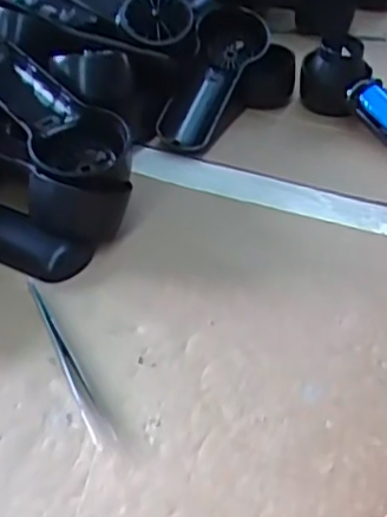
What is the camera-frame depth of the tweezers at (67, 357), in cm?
38.6
